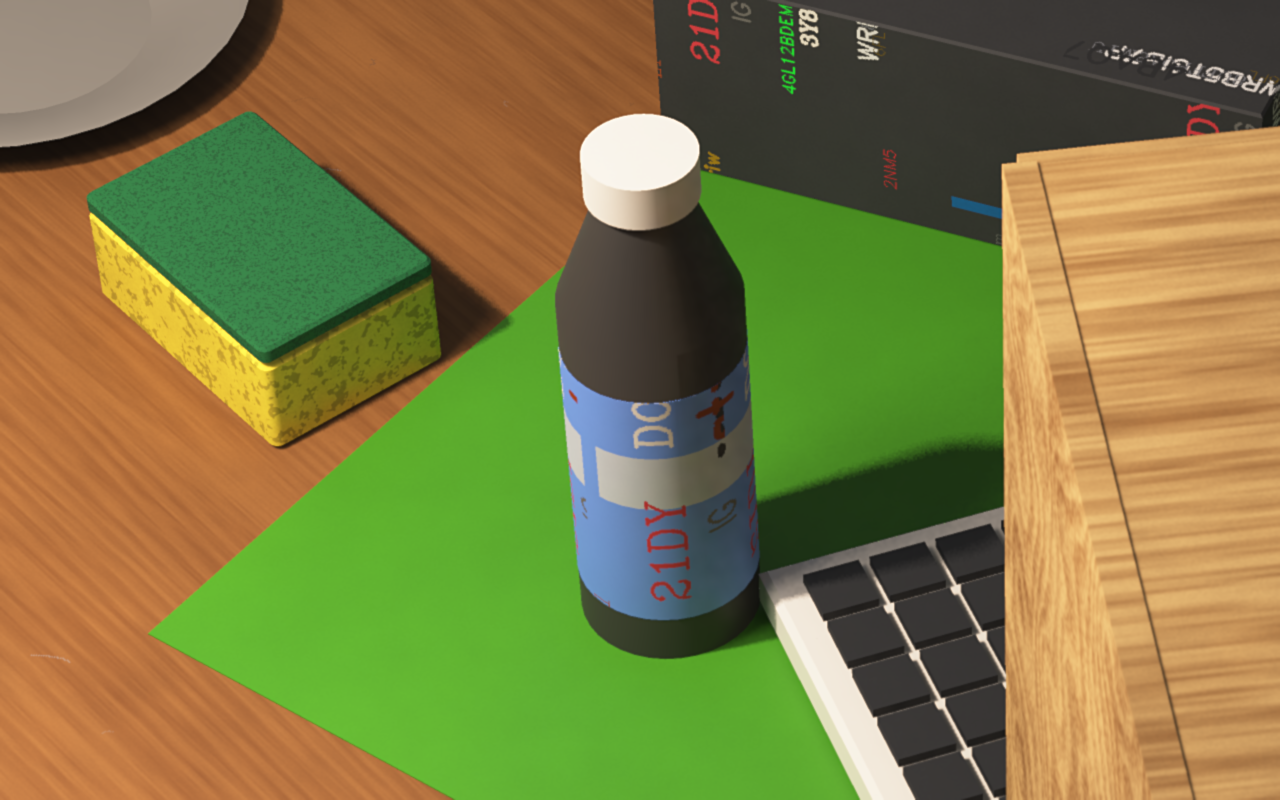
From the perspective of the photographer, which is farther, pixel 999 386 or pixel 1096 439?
pixel 999 386

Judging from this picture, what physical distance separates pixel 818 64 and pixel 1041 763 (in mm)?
359

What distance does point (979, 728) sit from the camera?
50.60 inches

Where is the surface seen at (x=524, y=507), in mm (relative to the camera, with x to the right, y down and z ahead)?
(-32, 30, 1381)

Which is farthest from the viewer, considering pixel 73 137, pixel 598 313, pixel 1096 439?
pixel 73 137

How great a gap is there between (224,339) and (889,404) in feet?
0.619

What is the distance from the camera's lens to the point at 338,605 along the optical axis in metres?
1.356

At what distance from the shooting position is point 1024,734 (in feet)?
3.793

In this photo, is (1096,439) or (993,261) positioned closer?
(1096,439)

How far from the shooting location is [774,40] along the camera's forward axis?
4.710 ft

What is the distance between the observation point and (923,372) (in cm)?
141.3

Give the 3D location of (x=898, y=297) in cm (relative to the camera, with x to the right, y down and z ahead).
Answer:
(7.5, -3.0, 143.7)

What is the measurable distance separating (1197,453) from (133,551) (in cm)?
45.0

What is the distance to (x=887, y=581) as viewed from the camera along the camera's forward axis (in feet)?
4.354

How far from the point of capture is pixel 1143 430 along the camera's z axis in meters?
1.013

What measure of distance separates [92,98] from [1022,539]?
487 millimetres

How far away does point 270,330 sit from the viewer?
4.539 feet
